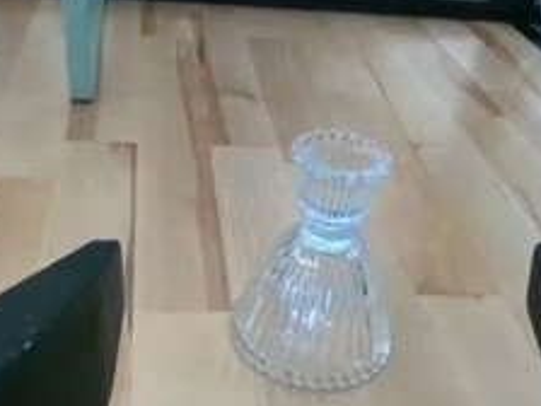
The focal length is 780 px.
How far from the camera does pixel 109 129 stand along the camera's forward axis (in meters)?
0.467

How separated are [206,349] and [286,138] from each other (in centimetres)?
19.4

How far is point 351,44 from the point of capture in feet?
2.059

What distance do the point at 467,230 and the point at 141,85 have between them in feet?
0.776

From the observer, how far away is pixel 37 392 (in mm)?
76

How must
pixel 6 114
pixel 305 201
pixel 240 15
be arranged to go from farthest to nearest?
pixel 240 15, pixel 6 114, pixel 305 201

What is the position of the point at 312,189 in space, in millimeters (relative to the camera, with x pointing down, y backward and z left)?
(-5, -294, -16)

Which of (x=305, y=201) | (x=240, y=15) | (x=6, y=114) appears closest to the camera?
(x=305, y=201)

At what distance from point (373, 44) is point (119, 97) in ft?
0.764

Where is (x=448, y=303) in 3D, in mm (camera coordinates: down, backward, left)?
(45, -366, -81)

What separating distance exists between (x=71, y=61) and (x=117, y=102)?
4.1 cm

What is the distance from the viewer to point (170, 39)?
0.593 m

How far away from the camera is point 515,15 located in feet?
2.405

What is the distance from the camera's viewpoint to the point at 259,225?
0.402 meters

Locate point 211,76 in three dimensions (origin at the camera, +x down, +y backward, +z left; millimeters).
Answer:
(-90, -547, 42)

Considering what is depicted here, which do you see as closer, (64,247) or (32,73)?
(64,247)

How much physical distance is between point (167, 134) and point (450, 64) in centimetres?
26.4

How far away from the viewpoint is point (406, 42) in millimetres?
649

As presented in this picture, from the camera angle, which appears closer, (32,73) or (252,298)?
(252,298)

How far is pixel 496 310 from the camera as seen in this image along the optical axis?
36.5 centimetres

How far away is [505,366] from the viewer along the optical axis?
33.6 centimetres

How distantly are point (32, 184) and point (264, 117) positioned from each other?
16.1cm

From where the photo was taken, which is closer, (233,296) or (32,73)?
(233,296)
